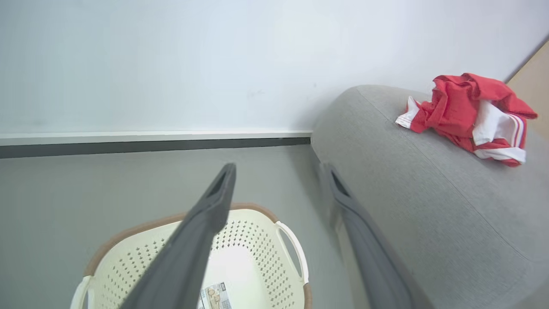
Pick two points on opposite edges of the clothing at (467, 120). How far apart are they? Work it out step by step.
Actual size ≈ 13.7 cm
Endpoints: (458, 146), (485, 77)
Apparent size = sqrt((485 - 458)^2 + (146 - 77)^2) = 74 px
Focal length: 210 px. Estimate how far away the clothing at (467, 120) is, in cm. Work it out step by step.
Depth = focal length * actual size / apparent size = 210 * 13.7 / 74 = 38.9 cm
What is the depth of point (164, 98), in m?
0.50
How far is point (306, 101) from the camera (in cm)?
68.7
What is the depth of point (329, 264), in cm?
52.8
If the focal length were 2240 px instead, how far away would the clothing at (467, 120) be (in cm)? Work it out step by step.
Depth = focal length * actual size / apparent size = 2240 * 13.7 / 74 = 414.7 cm
